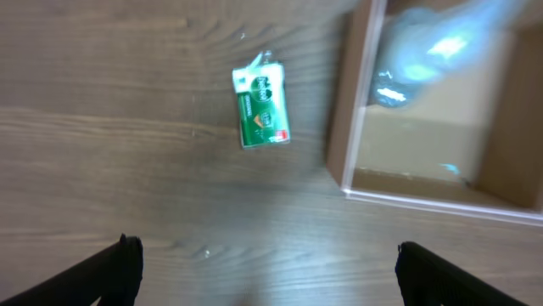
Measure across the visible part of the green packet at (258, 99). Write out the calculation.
Physical size ≈ 5.2 cm
Edge pixels: (238, 102), (284, 96)
Apparent size = √((284 - 238)² + (102 - 96)²) = 46 px
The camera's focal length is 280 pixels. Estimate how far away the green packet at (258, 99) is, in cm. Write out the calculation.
Distance = focal length × physical size / apparent size = 280 × 5.2 / 46 = 31.7 cm
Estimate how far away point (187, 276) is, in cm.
38.1
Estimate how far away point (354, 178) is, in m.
0.309
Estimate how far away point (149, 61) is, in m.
0.332
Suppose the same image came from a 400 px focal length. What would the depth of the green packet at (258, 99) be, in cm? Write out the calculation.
Distance = focal length × physical size / apparent size = 400 × 5.2 / 46 = 45.2 cm
